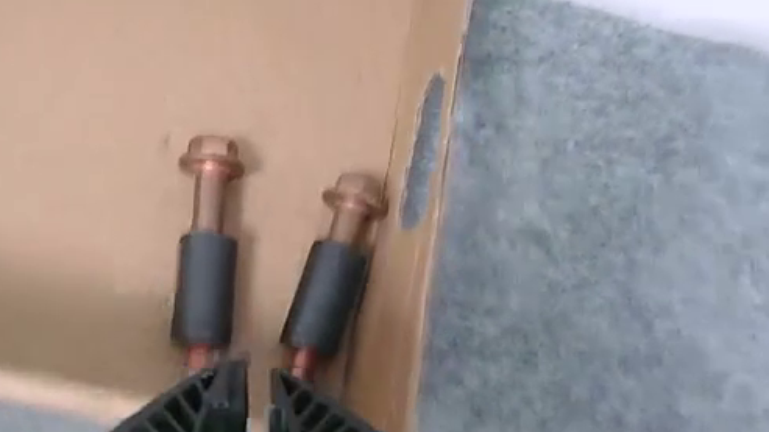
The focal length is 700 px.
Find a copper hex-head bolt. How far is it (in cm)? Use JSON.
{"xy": [211, 159], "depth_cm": 22.2}
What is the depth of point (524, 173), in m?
0.245
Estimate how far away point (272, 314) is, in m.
0.222
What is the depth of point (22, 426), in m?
0.209
